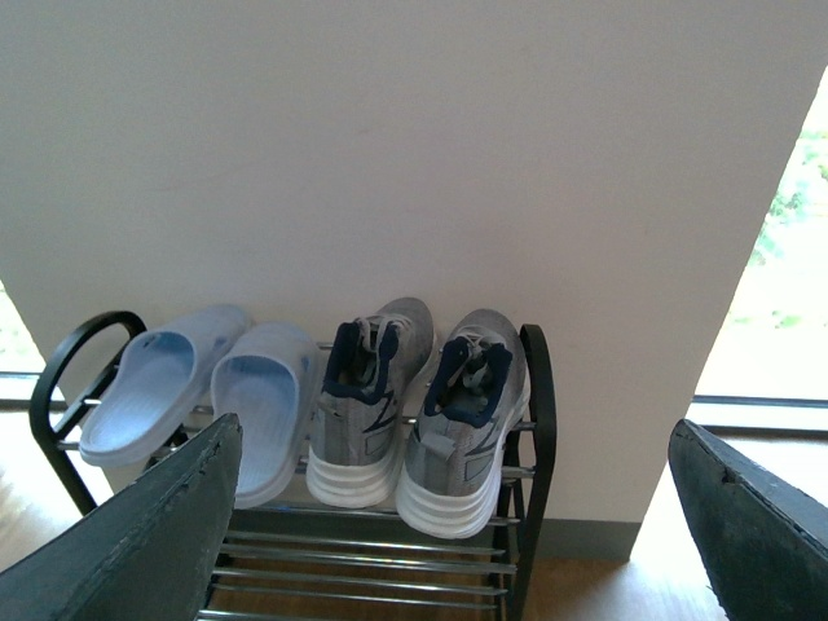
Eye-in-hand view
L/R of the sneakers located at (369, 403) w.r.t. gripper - Left
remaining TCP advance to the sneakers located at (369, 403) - 25 centimetres
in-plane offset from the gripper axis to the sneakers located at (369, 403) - Left: 5 centimetres / down: 20 centimetres
